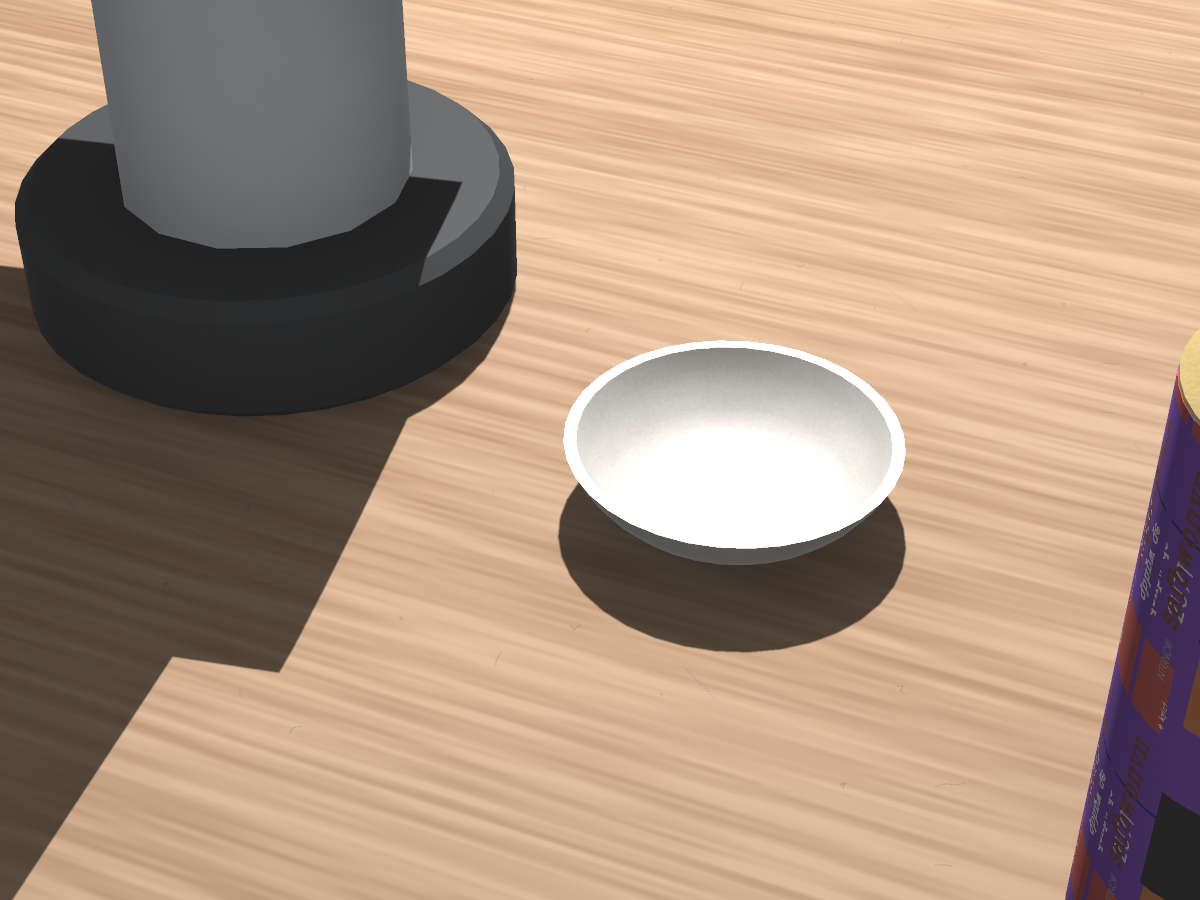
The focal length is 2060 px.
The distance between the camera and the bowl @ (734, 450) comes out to fifty centimetres.
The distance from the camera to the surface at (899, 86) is sixty-six centimetres.
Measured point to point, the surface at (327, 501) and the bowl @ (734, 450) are ten centimetres apart.
